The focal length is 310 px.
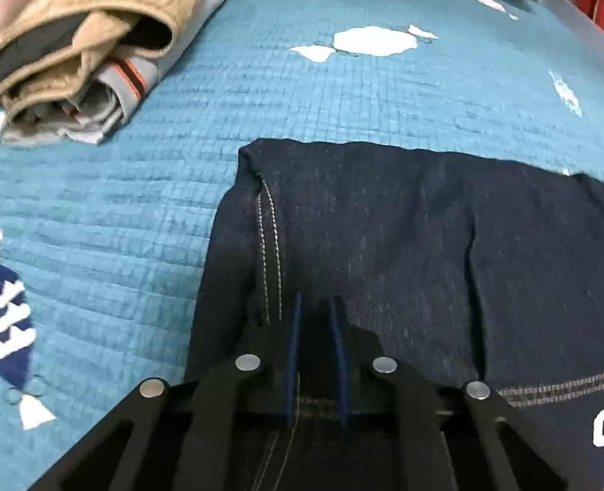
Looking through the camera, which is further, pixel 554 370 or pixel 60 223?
pixel 60 223

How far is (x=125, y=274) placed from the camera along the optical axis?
157mm

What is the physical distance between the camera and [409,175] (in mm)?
160

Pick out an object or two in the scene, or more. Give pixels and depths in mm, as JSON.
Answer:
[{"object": "tan jacket", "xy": [110, 5], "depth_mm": 137}, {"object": "teal quilted bedspread", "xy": [110, 205], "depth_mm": 175}]

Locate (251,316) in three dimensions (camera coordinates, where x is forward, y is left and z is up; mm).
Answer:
(131, 22, -31)

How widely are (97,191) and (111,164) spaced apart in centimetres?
2.4

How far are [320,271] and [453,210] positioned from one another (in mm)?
82

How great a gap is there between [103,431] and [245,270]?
9.6cm

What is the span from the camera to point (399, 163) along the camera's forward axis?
16.3 centimetres

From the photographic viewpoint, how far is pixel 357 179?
15.8cm

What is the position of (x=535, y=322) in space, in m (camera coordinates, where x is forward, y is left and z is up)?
(0.124, -0.122, -0.042)

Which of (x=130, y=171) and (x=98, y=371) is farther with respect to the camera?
(x=130, y=171)

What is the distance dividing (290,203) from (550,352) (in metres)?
0.161

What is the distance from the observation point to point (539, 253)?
0.463 ft

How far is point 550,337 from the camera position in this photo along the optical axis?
0.119 meters

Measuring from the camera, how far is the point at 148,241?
0.540 feet

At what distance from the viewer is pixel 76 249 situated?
0.161 meters
